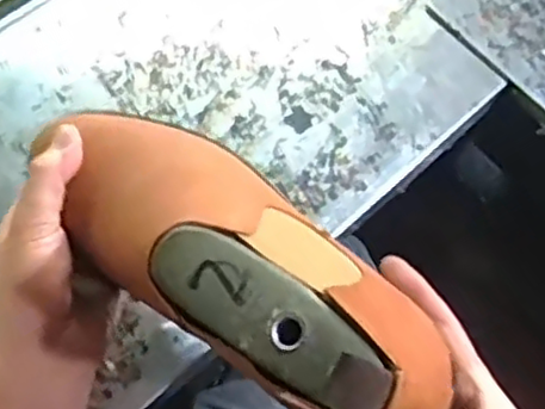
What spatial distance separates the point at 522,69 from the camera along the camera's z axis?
63.0 centimetres

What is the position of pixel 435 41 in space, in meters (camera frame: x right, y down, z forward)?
(0.135, -0.136, 0.638)

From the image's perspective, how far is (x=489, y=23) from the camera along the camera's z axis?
644 mm

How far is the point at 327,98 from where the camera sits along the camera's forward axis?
2.001 feet

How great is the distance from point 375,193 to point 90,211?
0.244 meters

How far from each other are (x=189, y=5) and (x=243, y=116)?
0.110 meters

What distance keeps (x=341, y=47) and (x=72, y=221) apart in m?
0.298

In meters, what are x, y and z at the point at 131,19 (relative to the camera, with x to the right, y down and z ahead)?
(-0.116, -0.151, 0.620)

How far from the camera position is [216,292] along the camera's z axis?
0.306 metres

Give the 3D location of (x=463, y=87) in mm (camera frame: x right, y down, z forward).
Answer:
(155, -95, 627)

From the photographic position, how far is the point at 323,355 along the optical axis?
0.287 m

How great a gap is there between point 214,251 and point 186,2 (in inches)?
14.65

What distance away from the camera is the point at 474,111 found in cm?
63.4

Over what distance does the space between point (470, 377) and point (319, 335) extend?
17.2 cm

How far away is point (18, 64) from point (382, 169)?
296 millimetres

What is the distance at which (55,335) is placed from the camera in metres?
0.414

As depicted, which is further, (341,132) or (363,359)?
(341,132)

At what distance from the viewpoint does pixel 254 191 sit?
1.332ft

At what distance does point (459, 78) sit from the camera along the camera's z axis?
626 millimetres
